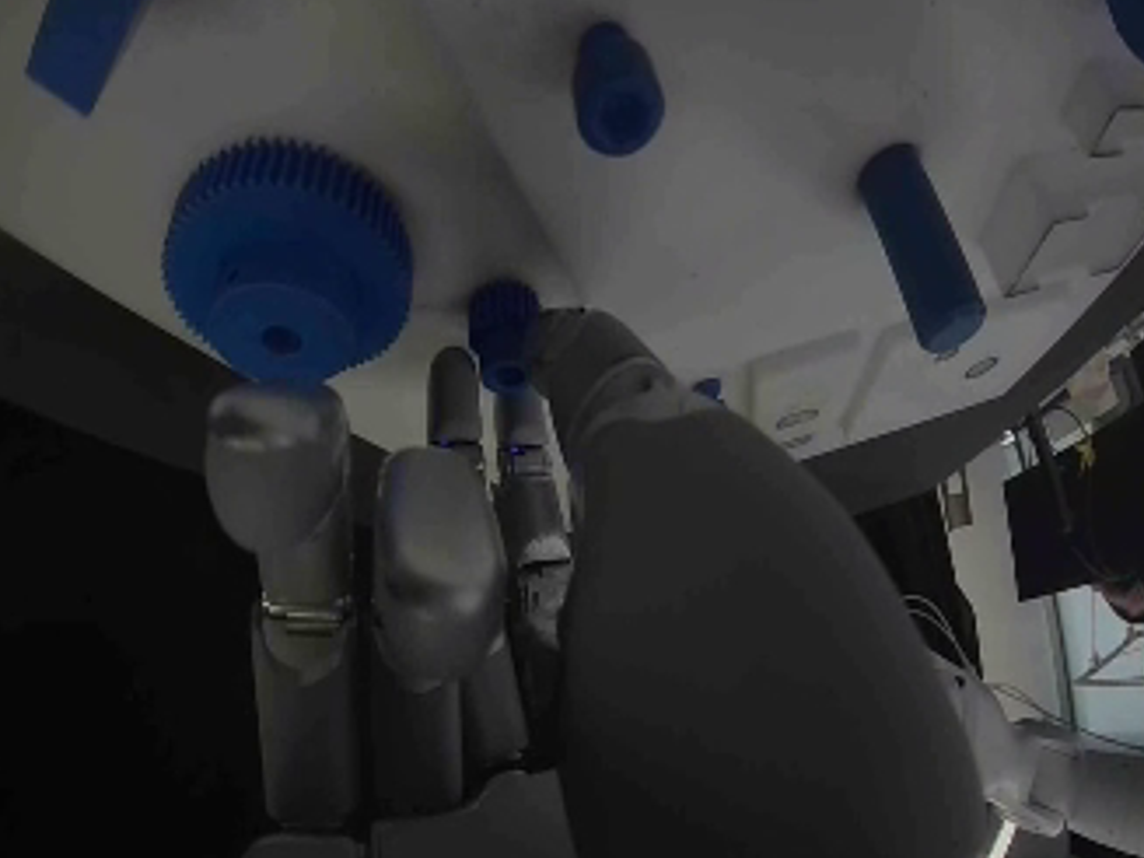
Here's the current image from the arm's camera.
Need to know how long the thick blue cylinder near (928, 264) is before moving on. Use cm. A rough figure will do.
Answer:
That's around 4 cm.
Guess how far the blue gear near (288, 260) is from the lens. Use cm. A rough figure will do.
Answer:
8 cm, roughly.
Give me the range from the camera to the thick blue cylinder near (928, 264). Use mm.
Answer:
About 82 mm.
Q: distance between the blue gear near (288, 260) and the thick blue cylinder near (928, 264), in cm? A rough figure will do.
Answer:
Looks like 13 cm.
